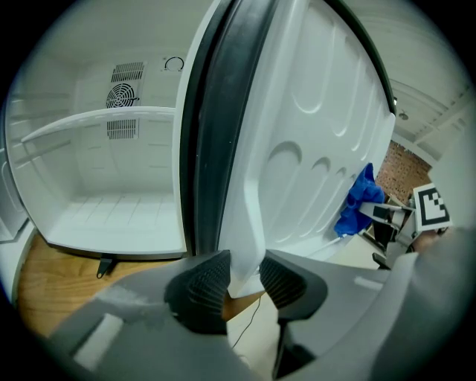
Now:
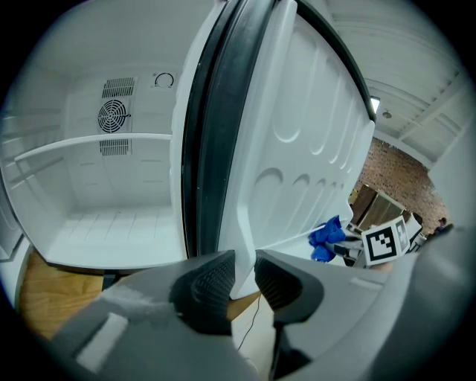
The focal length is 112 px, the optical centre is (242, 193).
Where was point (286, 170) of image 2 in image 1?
[305, 148]
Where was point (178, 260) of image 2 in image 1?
[177, 248]
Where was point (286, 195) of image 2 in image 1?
[303, 180]
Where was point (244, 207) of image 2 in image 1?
[254, 183]
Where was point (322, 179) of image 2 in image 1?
[342, 168]
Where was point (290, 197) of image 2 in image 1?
[307, 184]
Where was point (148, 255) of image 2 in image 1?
[146, 241]
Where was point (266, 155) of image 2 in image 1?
[283, 125]
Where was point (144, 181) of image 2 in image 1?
[150, 166]
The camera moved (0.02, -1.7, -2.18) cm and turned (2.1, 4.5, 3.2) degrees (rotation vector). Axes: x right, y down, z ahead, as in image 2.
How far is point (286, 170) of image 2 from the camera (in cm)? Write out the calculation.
Same point in image 1: (305, 148)
Lens distortion: too large to triangulate
Depth by eye ≈ 12.8 cm
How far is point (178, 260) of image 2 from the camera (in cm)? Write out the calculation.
Same point in image 1: (177, 248)
Lens distortion: too large to triangulate
Depth by eye ≈ 18.3 cm
